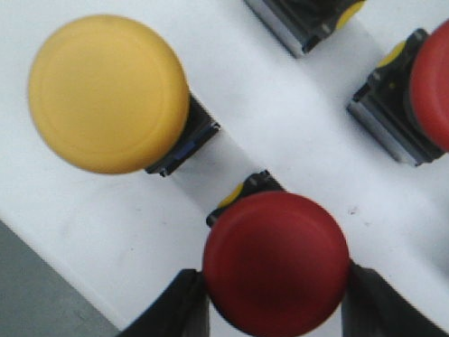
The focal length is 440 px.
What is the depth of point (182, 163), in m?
0.183
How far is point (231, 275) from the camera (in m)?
0.114
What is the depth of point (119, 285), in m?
0.186
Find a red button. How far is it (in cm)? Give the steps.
Location: (275, 261)
Endpoints: (204, 255), (347, 275)
Size in the image = sqrt((347 - 204)^2 + (275 - 255)^2) = 144 px
Real size: about 3.8 cm
Depth = focal length * real size / size in the image = 440 * 3.8 / 144 = 11.6 cm
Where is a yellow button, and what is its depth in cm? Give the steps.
Location: (108, 95)
Endpoints: (29, 94), (189, 94)
Size in the image = 189 - 29 = 160 px
Real size: about 3.8 cm
Depth = focal length * real size / size in the image = 440 * 3.8 / 160 = 10.4 cm
